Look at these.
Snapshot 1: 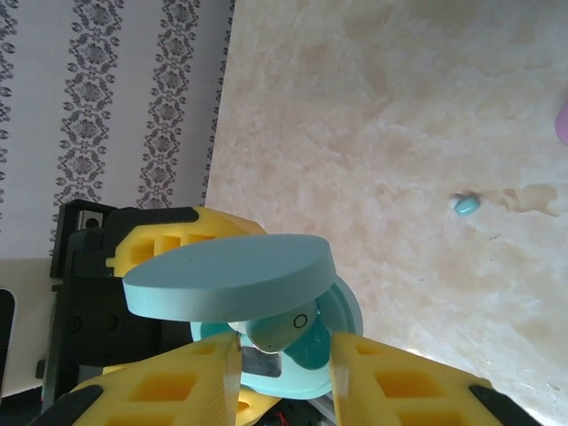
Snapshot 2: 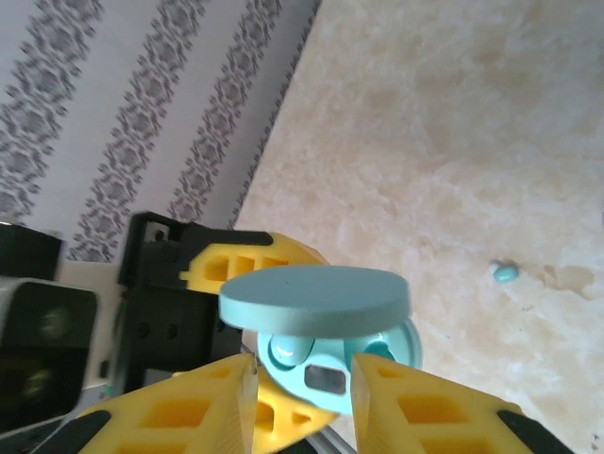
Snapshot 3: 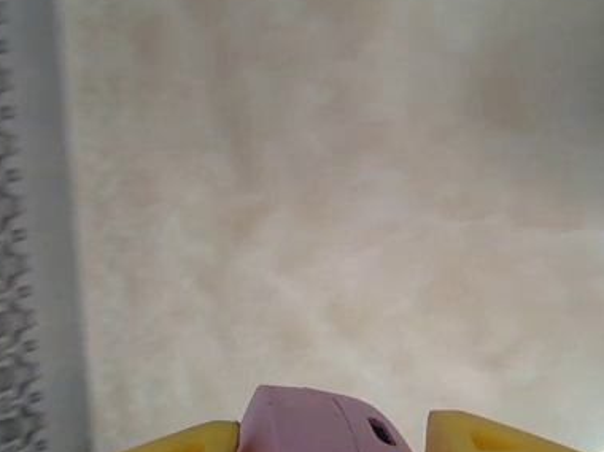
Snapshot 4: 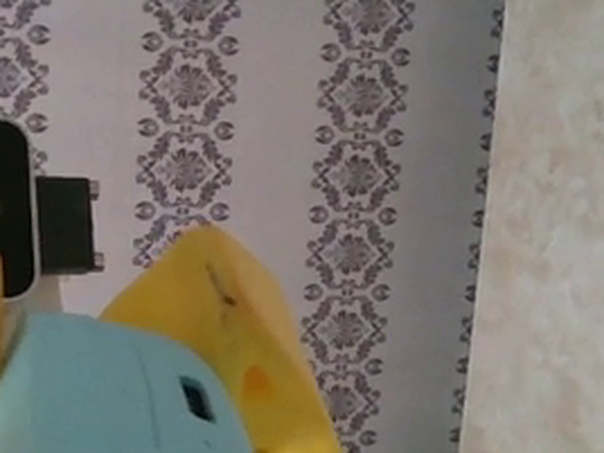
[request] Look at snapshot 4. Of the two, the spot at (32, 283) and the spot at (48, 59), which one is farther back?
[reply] spot at (48, 59)
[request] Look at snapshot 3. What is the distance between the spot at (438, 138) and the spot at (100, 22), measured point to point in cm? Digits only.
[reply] 33.3
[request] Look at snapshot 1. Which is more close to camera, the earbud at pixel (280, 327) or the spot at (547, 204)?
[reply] earbud at pixel (280, 327)
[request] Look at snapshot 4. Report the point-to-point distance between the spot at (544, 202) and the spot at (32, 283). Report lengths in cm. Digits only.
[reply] 45.4
